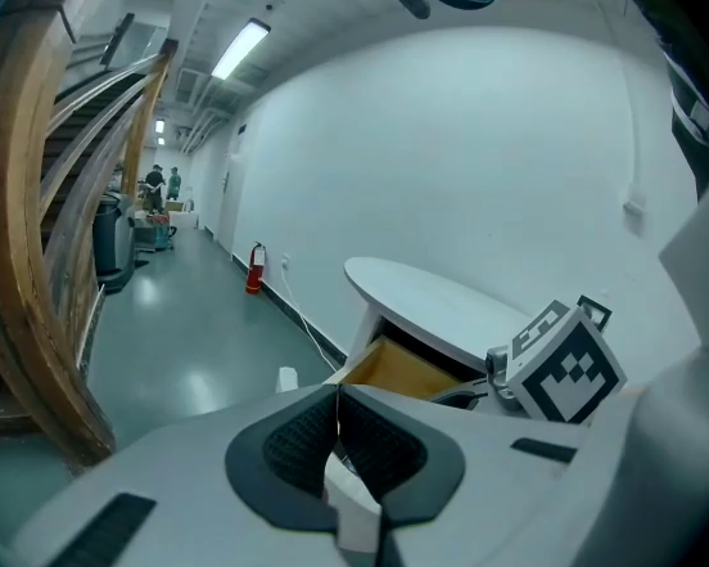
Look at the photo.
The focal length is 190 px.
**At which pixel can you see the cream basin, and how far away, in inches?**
I can't spot any cream basin.

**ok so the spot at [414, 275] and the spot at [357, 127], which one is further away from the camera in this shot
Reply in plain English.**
Out of the spot at [414, 275] and the spot at [357, 127], the one further from the camera is the spot at [357, 127].

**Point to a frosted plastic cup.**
I can't find the frosted plastic cup in this picture.

